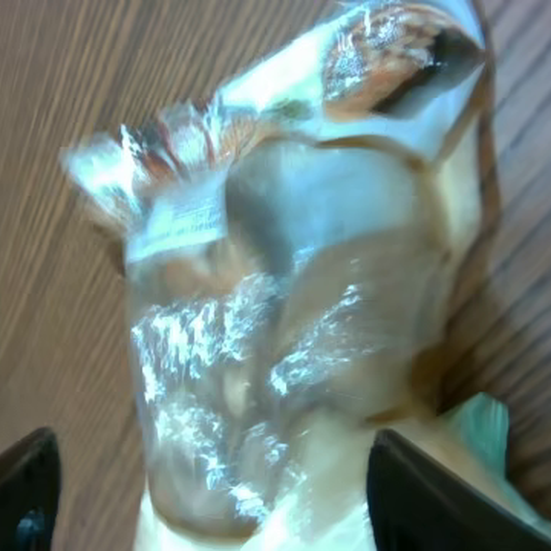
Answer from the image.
I need the distance from the fingertips to the packet. Report lengths in cm. Round it. Leave out the unit.
8
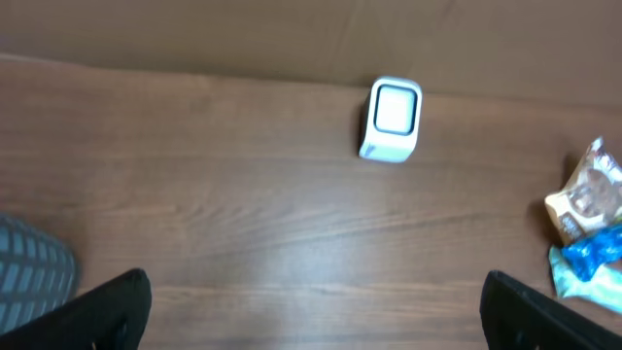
I need the distance from the fingertips to the grey basket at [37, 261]. Report lengths in cm. Round it. Leave out the unit.
38
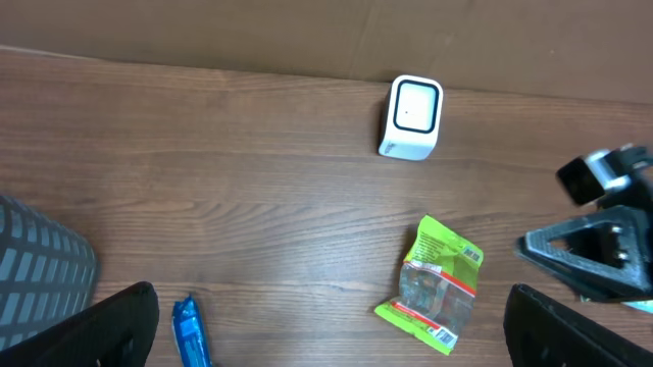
I need the distance from the fingertips to the grey basket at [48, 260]. Report lengths in cm. Round it. Leave out the unit.
37
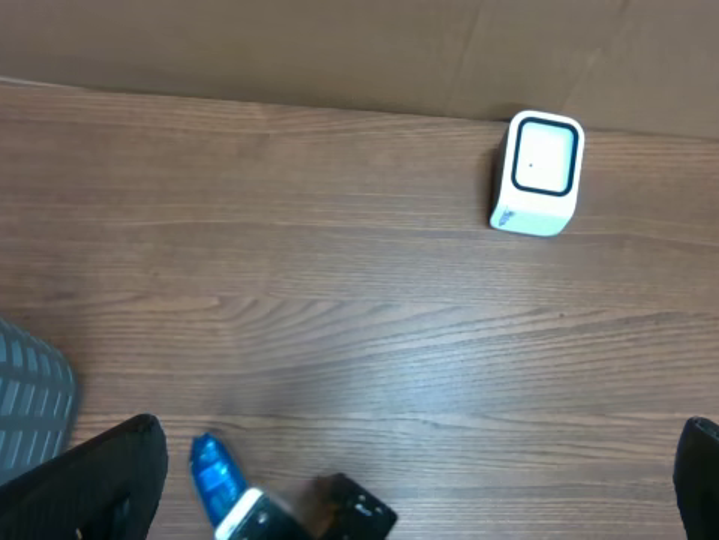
I need the distance from the fingertips to the grey basket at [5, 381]. Report lengths in cm. Round it. Leave out the unit.
37
